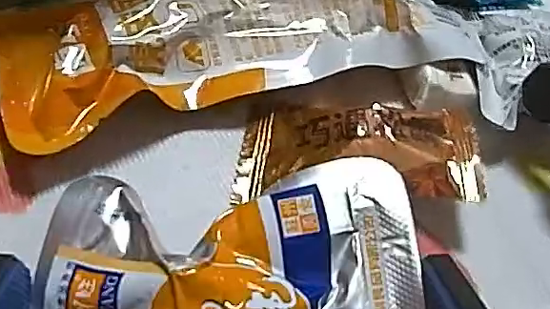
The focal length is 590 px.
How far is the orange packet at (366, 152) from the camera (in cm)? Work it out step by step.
True size ≈ 6.7 cm
Edges: (239, 154), (478, 152)
Size in the image = √((478 - 239)² + (154 - 152)²) = 239 px
Distance from the camera = focal length × true size / size in the image = 590 × 6.7 / 239 = 16.5 cm
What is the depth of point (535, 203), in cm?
16.4
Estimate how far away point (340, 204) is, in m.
0.113
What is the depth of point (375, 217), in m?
0.110
